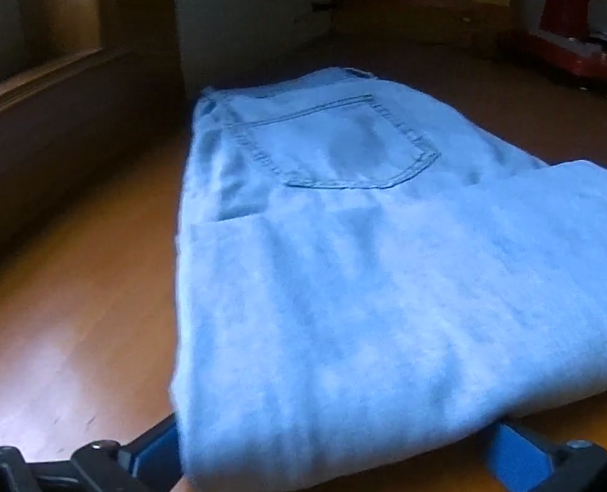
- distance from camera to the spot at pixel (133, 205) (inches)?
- The spot at pixel (133, 205) sits about 12.3 in away.
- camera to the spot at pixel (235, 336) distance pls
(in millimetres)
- About 147 mm from the camera.
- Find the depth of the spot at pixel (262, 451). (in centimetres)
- It's about 11.8 cm away.
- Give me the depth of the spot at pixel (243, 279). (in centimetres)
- 17.2 cm, roughly.
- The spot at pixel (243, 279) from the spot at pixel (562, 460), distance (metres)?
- About 0.124 m, straight-line.
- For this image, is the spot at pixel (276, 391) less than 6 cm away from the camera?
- no
